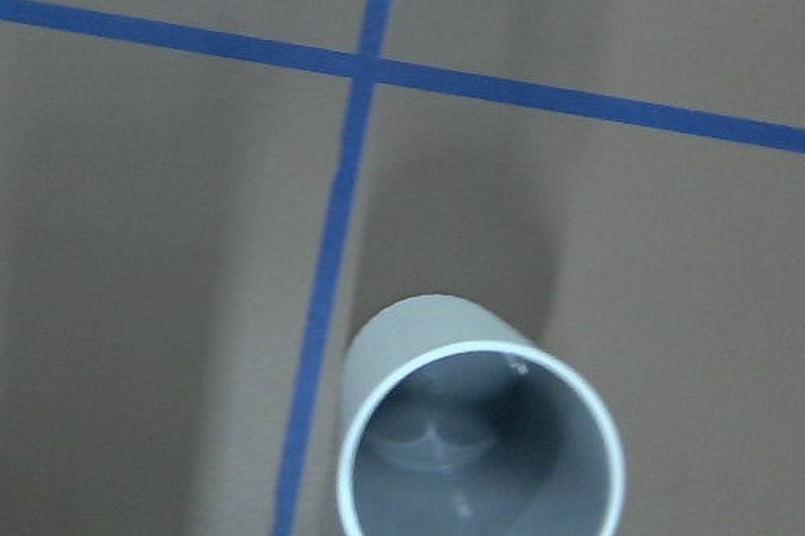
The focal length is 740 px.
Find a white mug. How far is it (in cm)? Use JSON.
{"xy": [482, 456], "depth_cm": 30.9}
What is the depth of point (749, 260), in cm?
31.2
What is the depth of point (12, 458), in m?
0.317
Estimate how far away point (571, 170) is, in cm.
31.1
